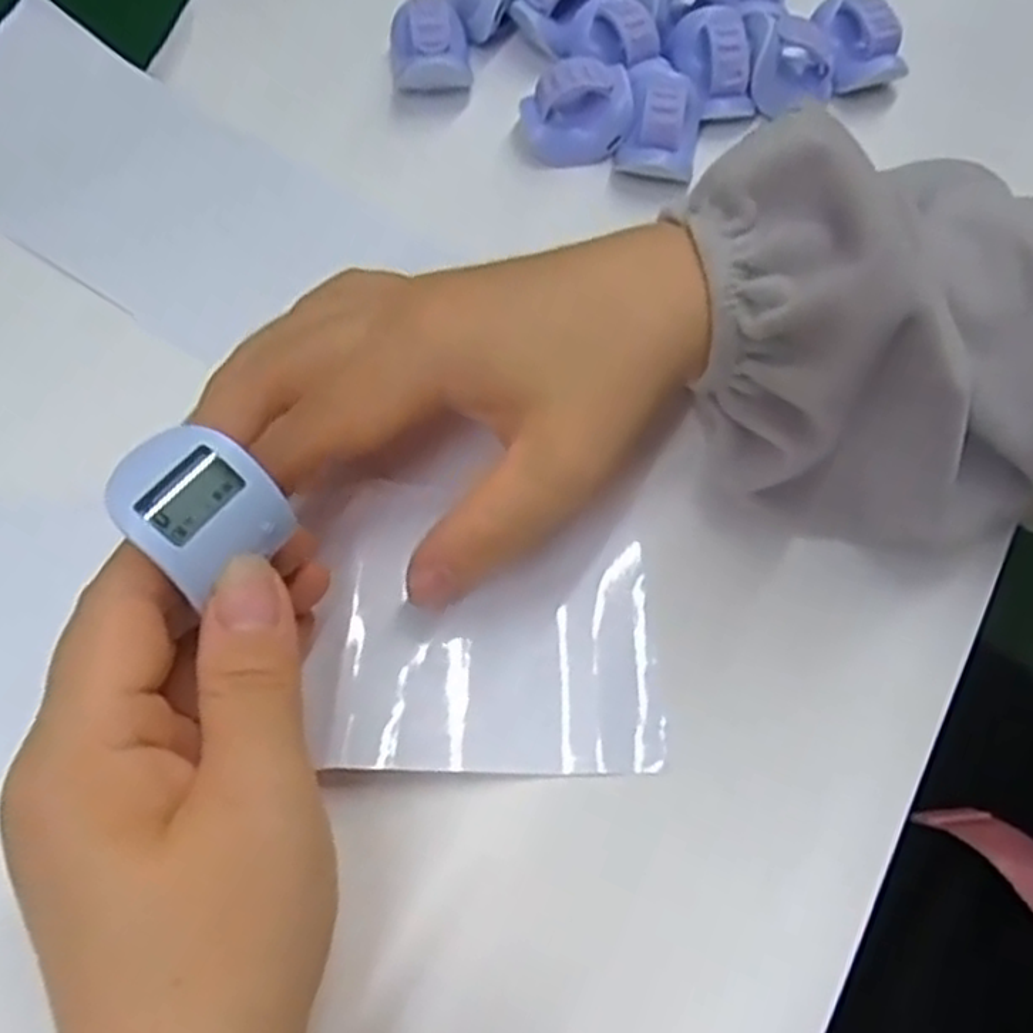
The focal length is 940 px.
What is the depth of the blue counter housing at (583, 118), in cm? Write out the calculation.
Edge pixels: (519, 110), (633, 110)
Real size ≈ 4.2 cm
Size in the image = 633 - 519 = 114 px
Distance = focal length · real size / size in the image = 940 · 4.2 / 114 = 34.6 cm
